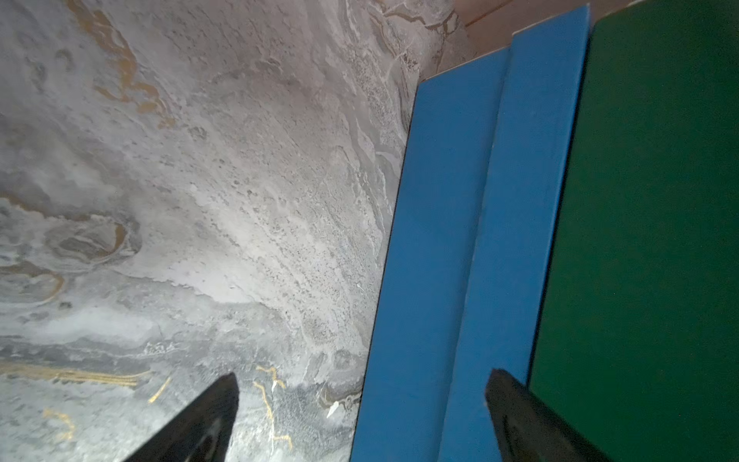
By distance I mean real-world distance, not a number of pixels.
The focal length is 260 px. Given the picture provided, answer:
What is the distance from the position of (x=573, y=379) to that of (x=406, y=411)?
11.3 centimetres

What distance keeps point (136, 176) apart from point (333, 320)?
142 mm

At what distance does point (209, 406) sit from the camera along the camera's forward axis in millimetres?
74

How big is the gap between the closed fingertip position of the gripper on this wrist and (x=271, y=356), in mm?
96

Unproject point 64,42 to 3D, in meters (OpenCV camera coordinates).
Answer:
(-0.115, -0.070, 0.100)

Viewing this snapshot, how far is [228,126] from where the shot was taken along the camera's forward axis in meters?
0.139

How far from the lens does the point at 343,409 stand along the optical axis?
0.213m

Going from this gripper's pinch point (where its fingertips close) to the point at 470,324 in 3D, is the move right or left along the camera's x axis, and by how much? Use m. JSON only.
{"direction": "right", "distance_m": 0.070}

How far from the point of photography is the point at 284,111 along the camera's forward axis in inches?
6.21

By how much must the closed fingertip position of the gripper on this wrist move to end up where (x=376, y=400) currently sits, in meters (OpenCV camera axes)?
(0.011, 0.077, 0.120)

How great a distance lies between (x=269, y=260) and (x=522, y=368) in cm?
15.9

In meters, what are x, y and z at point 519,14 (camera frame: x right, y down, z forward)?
(0.160, -0.213, 0.266)

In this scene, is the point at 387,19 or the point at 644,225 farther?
the point at 387,19

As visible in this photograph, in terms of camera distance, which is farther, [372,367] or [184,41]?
[372,367]

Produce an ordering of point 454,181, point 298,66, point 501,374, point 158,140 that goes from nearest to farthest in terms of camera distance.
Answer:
point 501,374 < point 158,140 < point 298,66 < point 454,181

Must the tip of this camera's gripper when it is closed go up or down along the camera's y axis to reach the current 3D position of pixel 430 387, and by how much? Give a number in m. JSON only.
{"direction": "down", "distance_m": 0.051}

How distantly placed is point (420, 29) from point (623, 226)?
211 mm

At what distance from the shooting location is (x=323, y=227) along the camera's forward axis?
184mm

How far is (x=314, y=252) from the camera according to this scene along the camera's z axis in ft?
0.593

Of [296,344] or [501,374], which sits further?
[296,344]

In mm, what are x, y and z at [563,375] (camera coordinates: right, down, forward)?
(104, 68, 134)

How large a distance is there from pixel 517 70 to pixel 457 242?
11.2 centimetres

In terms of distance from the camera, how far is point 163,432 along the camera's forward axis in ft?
0.211

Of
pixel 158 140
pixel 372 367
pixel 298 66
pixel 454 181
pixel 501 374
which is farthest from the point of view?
pixel 372 367

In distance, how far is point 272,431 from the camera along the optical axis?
173 millimetres

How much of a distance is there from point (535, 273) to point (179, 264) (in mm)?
192

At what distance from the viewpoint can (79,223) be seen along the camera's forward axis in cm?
10.7
